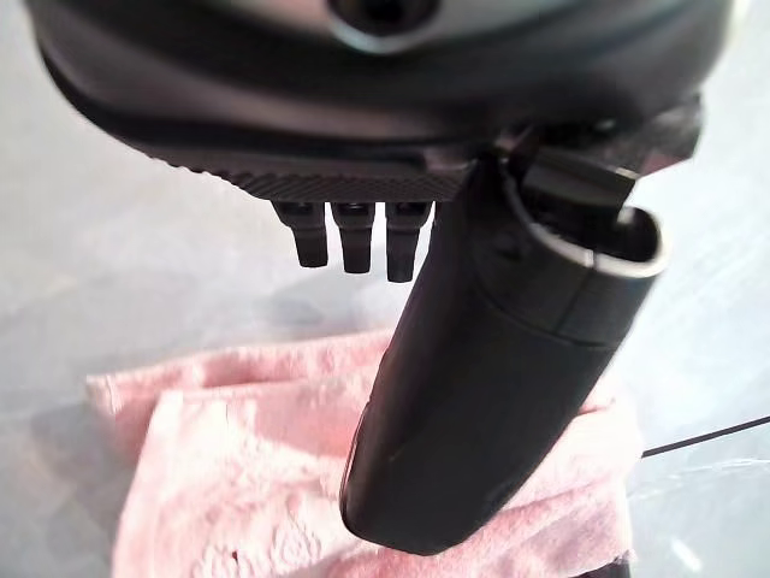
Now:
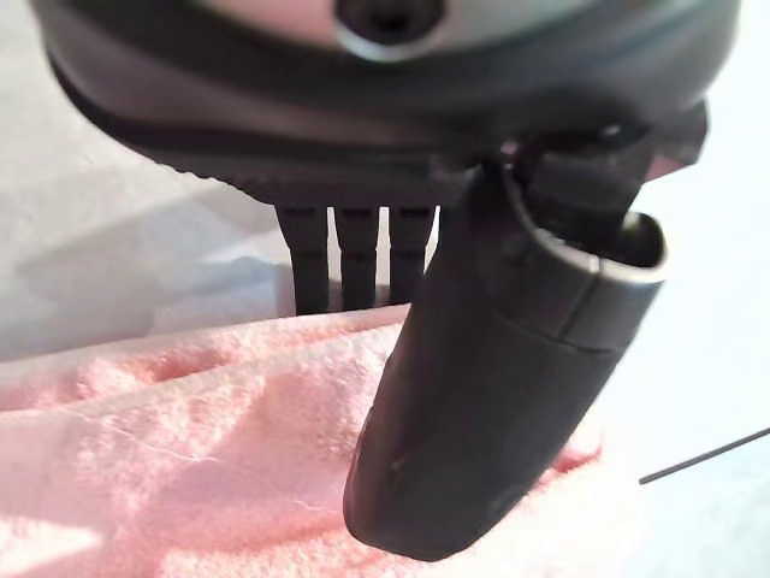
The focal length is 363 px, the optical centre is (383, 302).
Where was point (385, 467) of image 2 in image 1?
on the gripper
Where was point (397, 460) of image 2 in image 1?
on the gripper
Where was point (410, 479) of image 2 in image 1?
on the gripper
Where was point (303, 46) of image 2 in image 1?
on the gripper
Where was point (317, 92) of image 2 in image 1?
on the gripper
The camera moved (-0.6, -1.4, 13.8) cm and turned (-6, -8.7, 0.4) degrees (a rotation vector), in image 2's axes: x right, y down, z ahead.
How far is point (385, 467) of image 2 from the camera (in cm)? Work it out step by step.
Match in image 1: it moves with the camera, so can't triangulate
Estimated depth ≈ 8.0 cm
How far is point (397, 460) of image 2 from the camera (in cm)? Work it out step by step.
Match in image 1: it moves with the camera, so can't triangulate
Estimated depth ≈ 8.4 cm
